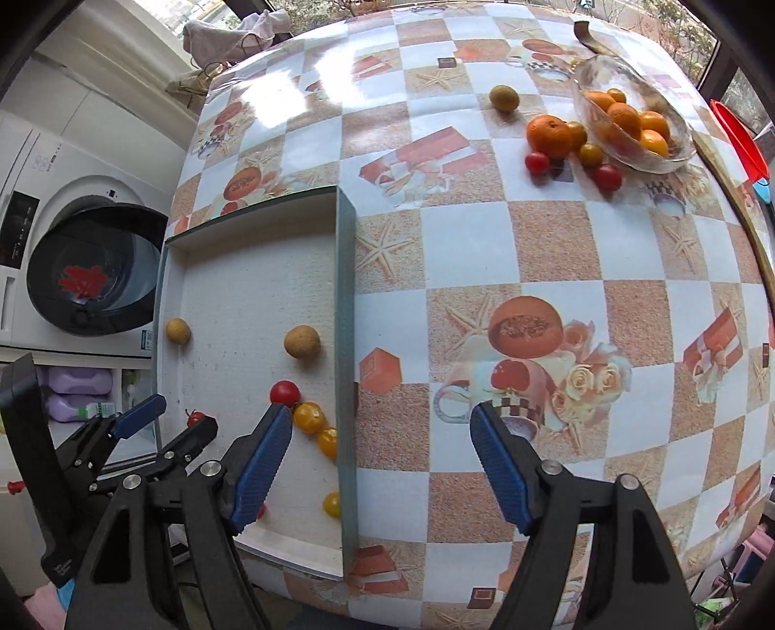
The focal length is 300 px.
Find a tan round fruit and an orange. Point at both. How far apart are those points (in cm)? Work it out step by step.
Tan round fruit: pixel (302, 339), depth ≈ 19.7 cm
Orange: pixel (547, 134), depth ≈ 15.8 cm
Difference in the image plane ≈ 23.1 cm
Depth difference = 19.7 - 15.8 = 3.9 cm
Distance = √(difference in the image plane² + depth difference²) = √(23.1² + 3.9²) = 23.4 cm
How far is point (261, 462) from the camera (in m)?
0.082
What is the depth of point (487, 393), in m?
0.184
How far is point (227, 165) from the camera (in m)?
0.278
